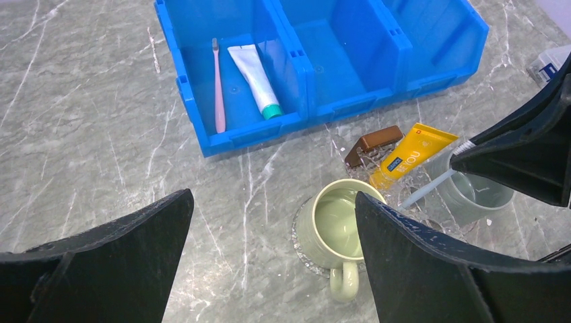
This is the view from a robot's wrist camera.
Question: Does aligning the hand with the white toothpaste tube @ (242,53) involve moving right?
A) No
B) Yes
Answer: A) No

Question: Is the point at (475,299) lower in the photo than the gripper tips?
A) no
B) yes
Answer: B) yes

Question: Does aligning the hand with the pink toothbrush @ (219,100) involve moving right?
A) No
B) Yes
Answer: A) No

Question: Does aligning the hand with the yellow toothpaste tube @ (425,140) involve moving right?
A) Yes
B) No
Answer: A) Yes

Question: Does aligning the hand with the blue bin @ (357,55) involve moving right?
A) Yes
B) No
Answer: A) Yes

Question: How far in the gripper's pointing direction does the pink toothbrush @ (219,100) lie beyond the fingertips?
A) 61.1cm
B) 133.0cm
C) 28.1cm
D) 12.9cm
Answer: C) 28.1cm

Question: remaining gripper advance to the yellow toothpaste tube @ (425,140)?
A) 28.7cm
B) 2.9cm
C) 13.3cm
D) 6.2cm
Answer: C) 13.3cm

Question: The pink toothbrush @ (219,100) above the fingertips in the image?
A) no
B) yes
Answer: B) yes

